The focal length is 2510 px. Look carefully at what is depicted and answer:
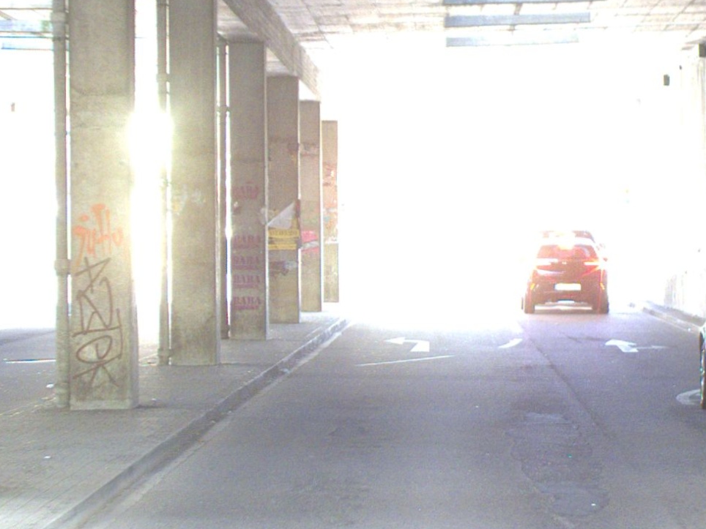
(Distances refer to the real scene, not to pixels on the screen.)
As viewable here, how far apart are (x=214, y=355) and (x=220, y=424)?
7.98m

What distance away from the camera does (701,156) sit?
50.9m

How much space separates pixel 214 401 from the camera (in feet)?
71.1

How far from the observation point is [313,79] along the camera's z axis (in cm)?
4158

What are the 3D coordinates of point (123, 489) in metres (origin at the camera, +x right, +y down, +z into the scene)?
(-1.30, 1.26, 14.19)

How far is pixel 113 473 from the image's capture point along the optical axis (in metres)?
15.0

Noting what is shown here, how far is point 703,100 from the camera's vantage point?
50.8 meters

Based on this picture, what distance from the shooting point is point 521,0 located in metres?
36.1

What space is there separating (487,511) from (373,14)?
2338cm

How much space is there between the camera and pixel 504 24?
39913mm

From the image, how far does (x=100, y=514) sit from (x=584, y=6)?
24054 mm

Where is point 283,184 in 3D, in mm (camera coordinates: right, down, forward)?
(-965, -1088, 34535)

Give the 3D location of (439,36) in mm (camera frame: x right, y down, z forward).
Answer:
(1421, -3747, 41398)

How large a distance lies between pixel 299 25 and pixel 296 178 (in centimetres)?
578

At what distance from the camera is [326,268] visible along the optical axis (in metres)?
48.7

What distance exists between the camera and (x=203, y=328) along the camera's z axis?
90.2 feet
